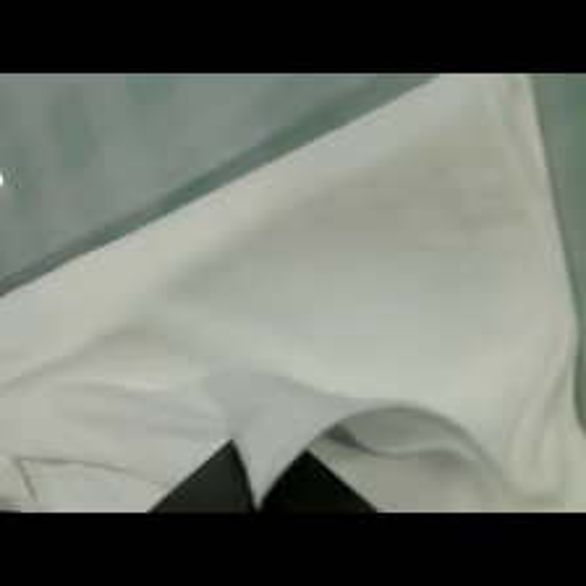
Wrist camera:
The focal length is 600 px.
For the spot at pixel column 202, row 474 and the spot at pixel column 320, row 90, which is farther from the camera?
Of the spot at pixel column 202, row 474 and the spot at pixel column 320, row 90, the more distant from the viewpoint is the spot at pixel column 320, row 90.
I want to know how far the spot at pixel column 215, row 176 is from the camera.
The estimated depth of the spot at pixel column 215, row 176 from the camera is 27.6 centimeters.
please estimate depth for the spot at pixel column 166, row 194
The image puts the spot at pixel column 166, row 194 at a depth of 30.5 centimeters.
How far off is the spot at pixel column 158, row 176 from whoever took this picture?
The spot at pixel column 158, row 176 lies at roughly 30.5 centimeters from the camera.
